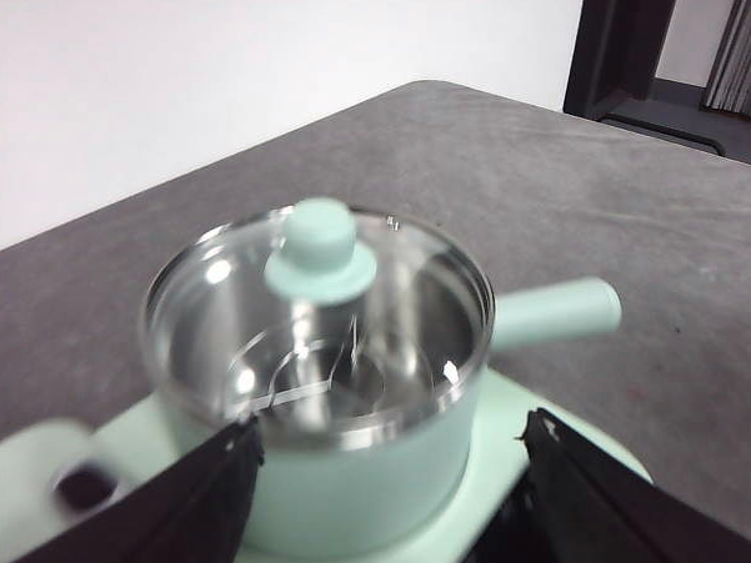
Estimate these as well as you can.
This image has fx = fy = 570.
> How far ahead along the tool axis is the lid from the TCP?
5.6 inches
> For the lid, what's the left/right correction for the gripper?
2.0 inches to the left
